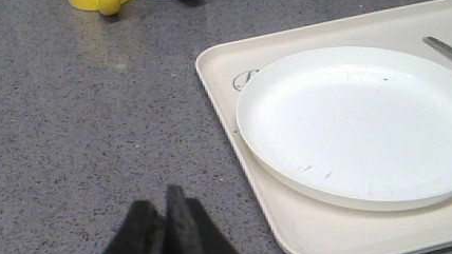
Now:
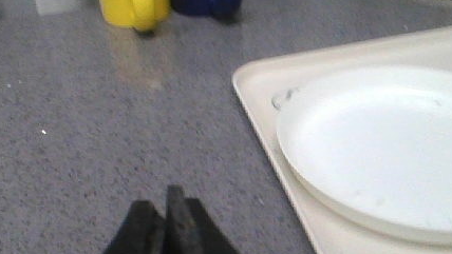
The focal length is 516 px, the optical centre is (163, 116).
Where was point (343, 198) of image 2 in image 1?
[297, 174]
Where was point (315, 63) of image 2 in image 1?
[273, 44]
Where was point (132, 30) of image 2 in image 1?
[97, 13]
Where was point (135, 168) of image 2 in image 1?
[103, 153]
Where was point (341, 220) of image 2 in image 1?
[295, 195]
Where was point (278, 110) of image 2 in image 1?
[238, 91]
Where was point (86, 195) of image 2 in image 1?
[56, 182]
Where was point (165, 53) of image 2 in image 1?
[130, 36]
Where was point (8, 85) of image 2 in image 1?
out of view
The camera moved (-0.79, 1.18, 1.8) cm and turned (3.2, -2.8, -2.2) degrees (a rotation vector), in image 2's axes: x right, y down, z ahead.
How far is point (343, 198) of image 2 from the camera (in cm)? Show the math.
Same point in image 1: (297, 174)
Lens distortion: small
With the camera's turn undone = (297, 174) rotated by (-3.2, 2.8, 2.2) degrees = (323, 210)
Parallax in x = 323 - 343 = -20 px
Pixels from centre = 323 - 163 = 160 px
Depth = (focal length × move right - pixels from centre × move ahead) / parallax = (516 × (-0.79) - 160 × 1.8) / (-20) = (-407.64 - 288) / (-20) = -695.64 / (-20) = 34.8 cm
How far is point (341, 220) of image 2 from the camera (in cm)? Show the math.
Same point in image 1: (295, 195)
Lens distortion: small
With the camera's turn undone = (295, 195) rotated by (-3.2, 2.8, 2.2) degrees = (320, 232)
Parallax in x = 320 - 341 = -21 px
Pixels from centre = 320 - 163 = 157 px
Depth = (focal length × move right - pixels from centre × move ahead) / parallax = (516 × (-0.79) - 157 × 1.8) / (-21) = (-407.64 - 282.6) / (-21) = -690.24 / (-21) = 32.9 cm
